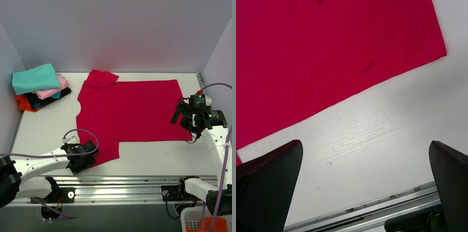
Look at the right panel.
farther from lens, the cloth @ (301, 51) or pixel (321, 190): Pixel (321, 190)
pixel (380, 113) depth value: 33.2 centimetres
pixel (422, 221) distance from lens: 35.6 centimetres
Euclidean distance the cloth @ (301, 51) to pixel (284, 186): 25.2 centimetres
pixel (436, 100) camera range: 31.0 centimetres
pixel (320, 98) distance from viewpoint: 34.2 centimetres
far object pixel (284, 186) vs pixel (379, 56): Pixel (379, 56)
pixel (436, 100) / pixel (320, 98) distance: 18.0 centimetres
